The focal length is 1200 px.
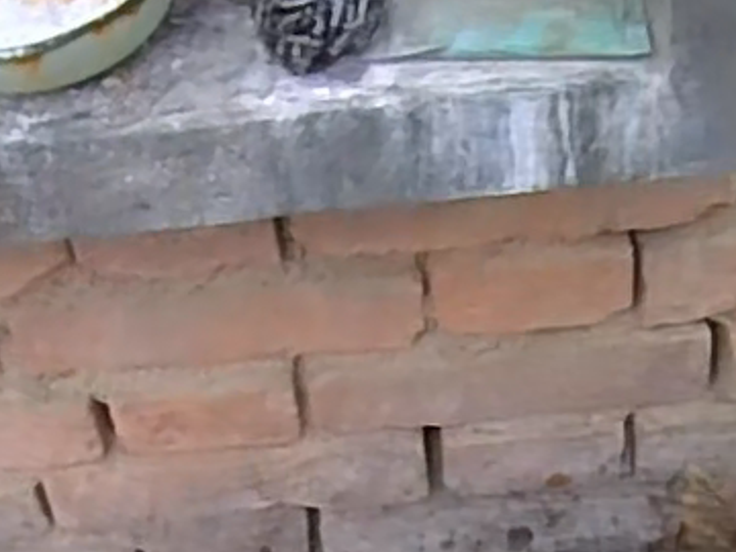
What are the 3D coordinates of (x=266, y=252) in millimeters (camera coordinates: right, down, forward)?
(-56, -13, 660)

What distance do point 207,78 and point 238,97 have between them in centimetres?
2.2

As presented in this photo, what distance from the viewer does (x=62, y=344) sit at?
2.288 ft

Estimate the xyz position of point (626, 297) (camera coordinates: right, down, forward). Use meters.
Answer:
(0.146, 0.012, 0.680)

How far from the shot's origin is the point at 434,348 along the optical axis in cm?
70.2

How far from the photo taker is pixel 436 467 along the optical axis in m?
0.771

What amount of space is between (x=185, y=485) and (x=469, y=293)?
0.229 m

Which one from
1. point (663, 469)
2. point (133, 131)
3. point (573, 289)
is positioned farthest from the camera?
point (663, 469)

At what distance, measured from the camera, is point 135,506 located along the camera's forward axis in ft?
2.545

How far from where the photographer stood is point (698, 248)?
0.665 meters

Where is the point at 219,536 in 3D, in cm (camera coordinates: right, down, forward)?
(-9.7, 17.0, 79.6)

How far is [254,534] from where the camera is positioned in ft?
2.618

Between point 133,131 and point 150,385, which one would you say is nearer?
point 133,131

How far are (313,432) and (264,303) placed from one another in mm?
103

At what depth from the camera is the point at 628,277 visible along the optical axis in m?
0.673

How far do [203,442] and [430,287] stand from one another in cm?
17.8

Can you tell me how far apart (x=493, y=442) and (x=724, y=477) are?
14.4 centimetres

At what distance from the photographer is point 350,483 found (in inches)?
30.07

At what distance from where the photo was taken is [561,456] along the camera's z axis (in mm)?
752

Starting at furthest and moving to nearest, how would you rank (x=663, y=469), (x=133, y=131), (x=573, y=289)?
1. (x=663, y=469)
2. (x=573, y=289)
3. (x=133, y=131)

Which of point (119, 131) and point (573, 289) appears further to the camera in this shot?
point (573, 289)

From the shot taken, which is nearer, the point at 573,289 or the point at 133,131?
the point at 133,131

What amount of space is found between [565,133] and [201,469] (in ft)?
1.255
